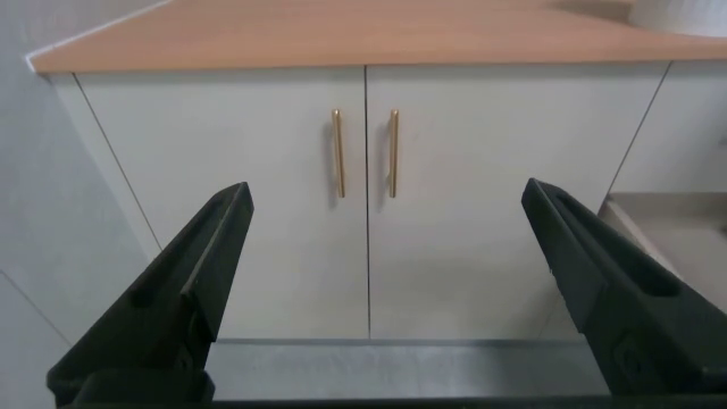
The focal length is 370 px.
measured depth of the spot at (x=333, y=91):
0.488 meters
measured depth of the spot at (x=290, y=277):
0.720 meters
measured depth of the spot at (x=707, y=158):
0.549 meters
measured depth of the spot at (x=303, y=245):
0.667 meters
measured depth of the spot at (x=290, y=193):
0.595 meters
